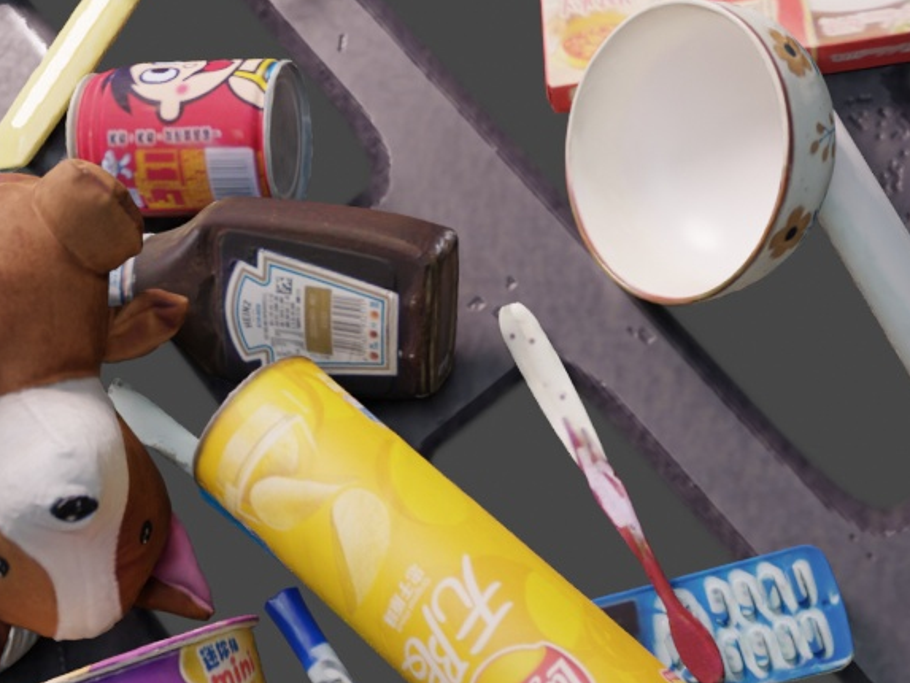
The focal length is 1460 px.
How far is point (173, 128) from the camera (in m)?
0.61
